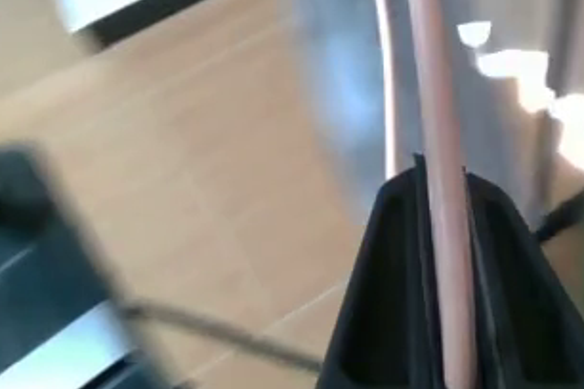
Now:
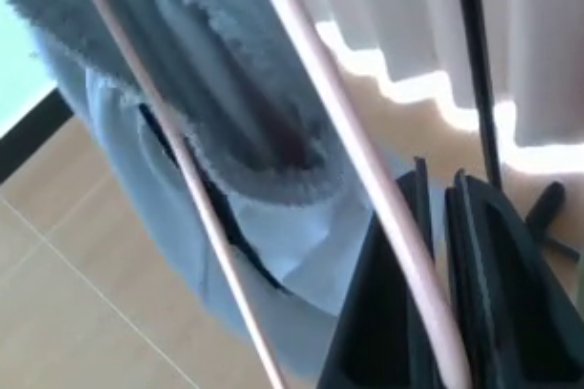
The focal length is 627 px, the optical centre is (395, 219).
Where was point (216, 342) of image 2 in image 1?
[260, 222]
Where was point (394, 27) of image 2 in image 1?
out of view
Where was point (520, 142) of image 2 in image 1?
out of view
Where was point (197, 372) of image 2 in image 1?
[236, 242]
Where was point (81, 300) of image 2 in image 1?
[159, 153]
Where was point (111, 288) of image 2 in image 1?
[187, 152]
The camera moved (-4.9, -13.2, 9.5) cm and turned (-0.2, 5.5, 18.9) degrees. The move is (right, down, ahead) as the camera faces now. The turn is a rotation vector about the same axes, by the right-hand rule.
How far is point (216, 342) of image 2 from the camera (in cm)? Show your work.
Same point in image 1: (260, 222)
Lens distortion: small
Without the rotation = (260, 222) rotated by (0.2, -5.5, -18.9) degrees = (205, 275)
Parallax in y = 275 - 342 = -67 px
Pixels from centre = 275 - 219 = 56 px
Depth = (focal length * move down - pixels from centre * move ahead) / parallax = (627 * (-13.2) - 56 * 9.5) / (-67) = (-8276.4 - 532) / (-67) = -8808.4 / (-67) = 131.5 cm
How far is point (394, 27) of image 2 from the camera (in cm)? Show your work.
Same point in image 1: out of view, so can't triangulate
Depth ~ 117.4 cm
